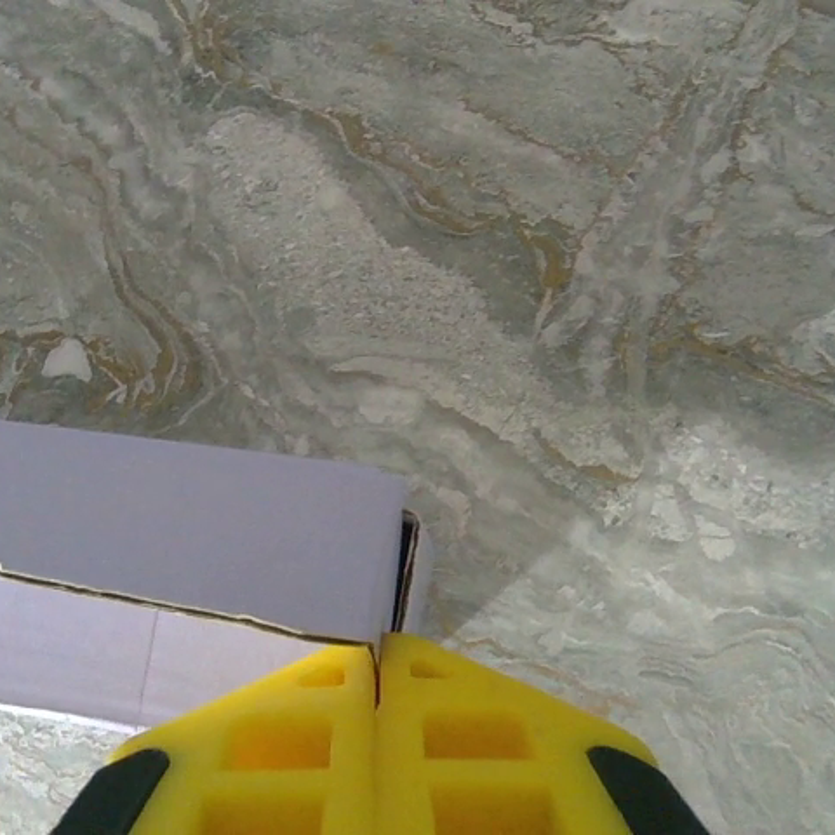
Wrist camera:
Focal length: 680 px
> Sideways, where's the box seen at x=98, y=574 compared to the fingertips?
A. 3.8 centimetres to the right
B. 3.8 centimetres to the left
B
